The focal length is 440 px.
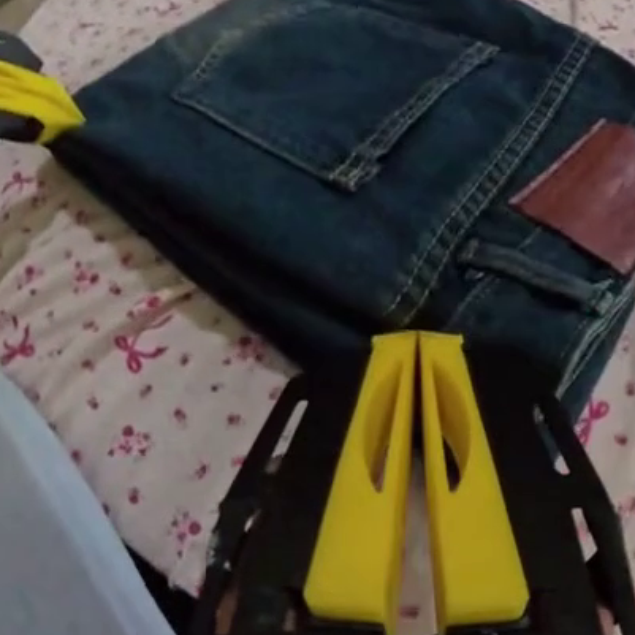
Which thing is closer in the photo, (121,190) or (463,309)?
(463,309)

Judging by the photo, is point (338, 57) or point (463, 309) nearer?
point (463, 309)

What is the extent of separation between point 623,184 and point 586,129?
0.136 ft

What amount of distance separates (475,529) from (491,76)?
0.250m

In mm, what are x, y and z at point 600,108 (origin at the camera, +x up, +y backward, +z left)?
(124, -203, -155)

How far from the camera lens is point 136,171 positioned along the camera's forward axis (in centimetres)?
22.4

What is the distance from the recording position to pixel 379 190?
0.650ft

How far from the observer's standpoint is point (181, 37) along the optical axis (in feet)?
0.963

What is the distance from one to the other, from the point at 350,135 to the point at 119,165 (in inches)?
5.00

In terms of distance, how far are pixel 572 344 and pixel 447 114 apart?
0.137m

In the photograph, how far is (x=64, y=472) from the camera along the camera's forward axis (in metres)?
0.193

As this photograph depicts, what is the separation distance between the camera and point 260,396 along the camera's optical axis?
203 mm

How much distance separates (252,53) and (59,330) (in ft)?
0.667

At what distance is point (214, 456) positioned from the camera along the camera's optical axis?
19.5 centimetres

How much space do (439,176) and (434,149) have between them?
18 mm

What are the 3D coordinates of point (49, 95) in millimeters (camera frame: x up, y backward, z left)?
(142, -250, 180)

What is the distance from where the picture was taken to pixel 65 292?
243 millimetres

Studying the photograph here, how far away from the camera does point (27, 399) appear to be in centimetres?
21.5

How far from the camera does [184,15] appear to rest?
0.362 metres

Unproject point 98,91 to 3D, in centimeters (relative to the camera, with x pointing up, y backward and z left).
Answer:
(15.5, -27.6, 15.8)

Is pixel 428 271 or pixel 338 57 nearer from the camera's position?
pixel 428 271
